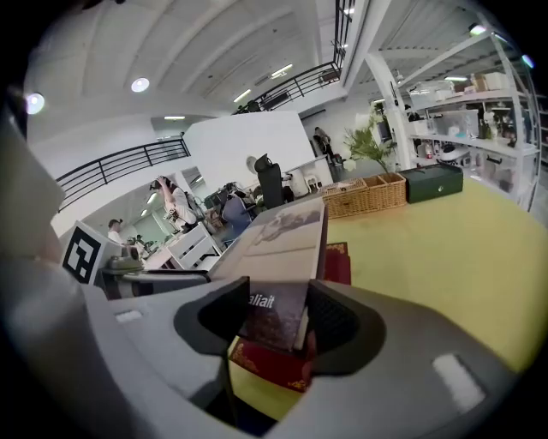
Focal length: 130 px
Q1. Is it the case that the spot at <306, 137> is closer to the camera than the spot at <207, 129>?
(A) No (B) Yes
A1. B

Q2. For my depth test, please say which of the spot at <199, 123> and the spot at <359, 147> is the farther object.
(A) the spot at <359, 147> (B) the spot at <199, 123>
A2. B

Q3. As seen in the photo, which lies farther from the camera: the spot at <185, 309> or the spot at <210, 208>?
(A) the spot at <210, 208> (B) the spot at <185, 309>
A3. A

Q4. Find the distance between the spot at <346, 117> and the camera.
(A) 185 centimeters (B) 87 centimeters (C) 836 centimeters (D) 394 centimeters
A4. D

